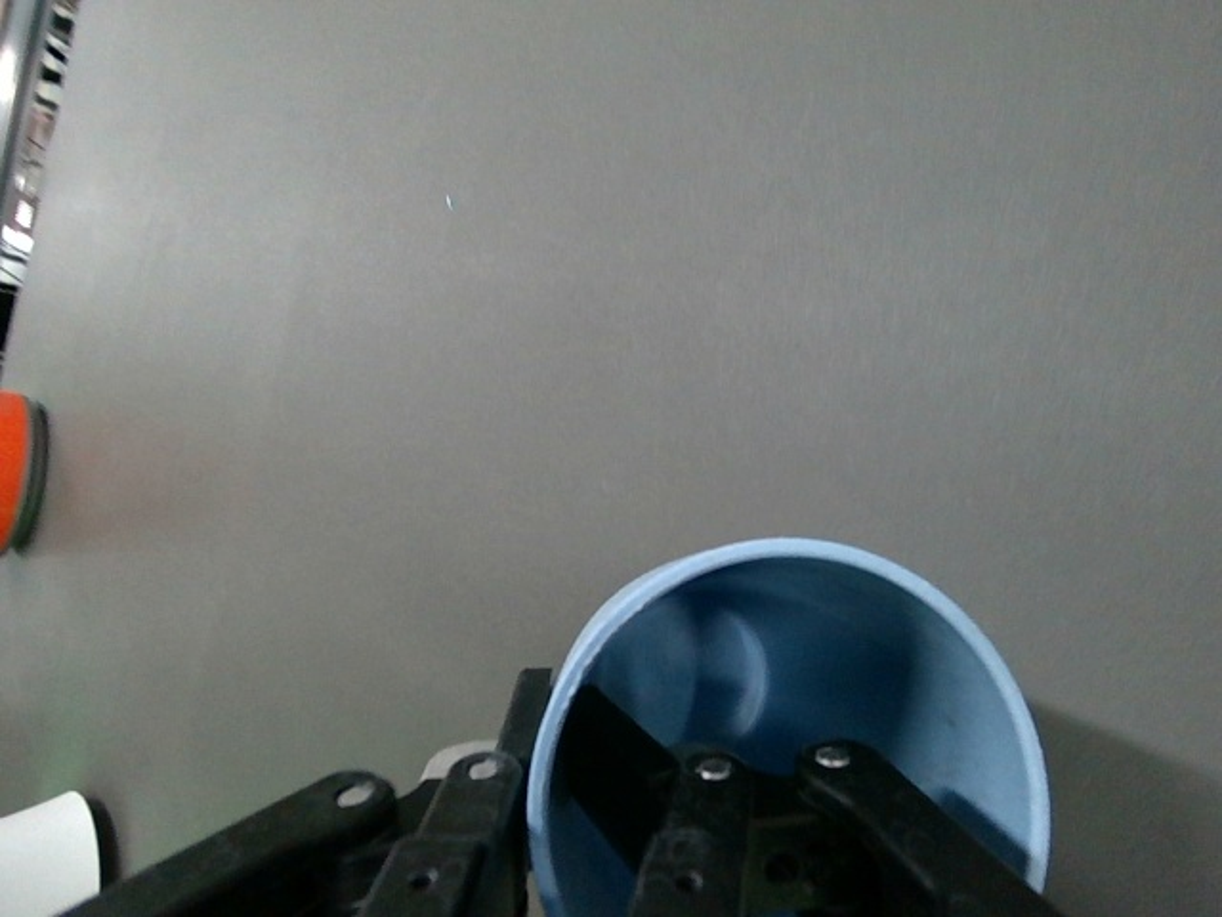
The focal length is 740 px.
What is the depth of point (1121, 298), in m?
0.176
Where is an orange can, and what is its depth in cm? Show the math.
Position in the image: (23, 419)
Opposite edges: (24, 398), (24, 545)
Apparent span = 545 - 398 = 147 px
Actual span ~ 15.5 cm
Depth = focal length * actual span / apparent span = 740 * 15.5 / 147 = 78.0 cm
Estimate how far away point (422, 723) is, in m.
0.319
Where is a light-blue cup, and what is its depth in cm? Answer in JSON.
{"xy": [770, 648], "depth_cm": 19.5}
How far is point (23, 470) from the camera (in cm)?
74.0
